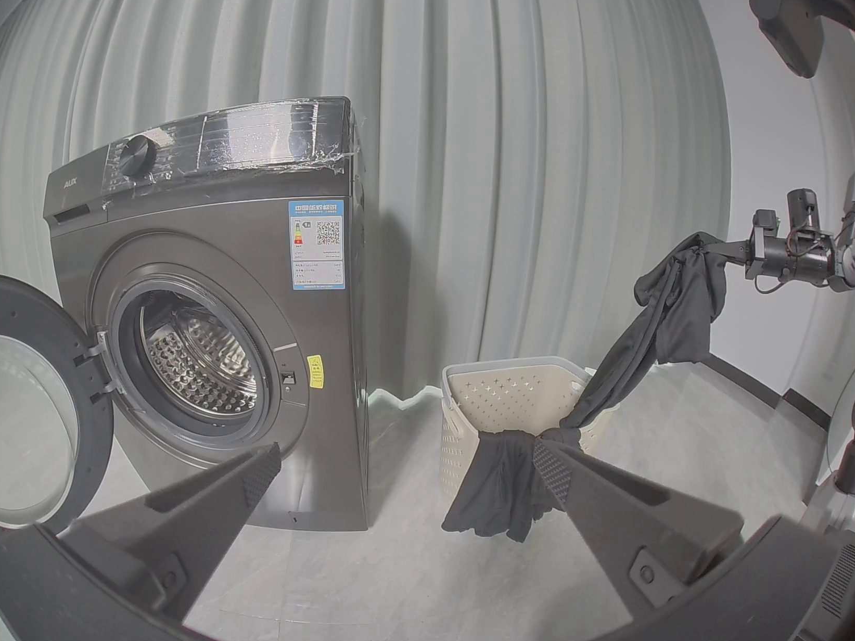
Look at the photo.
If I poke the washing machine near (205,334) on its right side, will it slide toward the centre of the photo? No
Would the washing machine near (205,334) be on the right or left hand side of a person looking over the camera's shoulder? Left
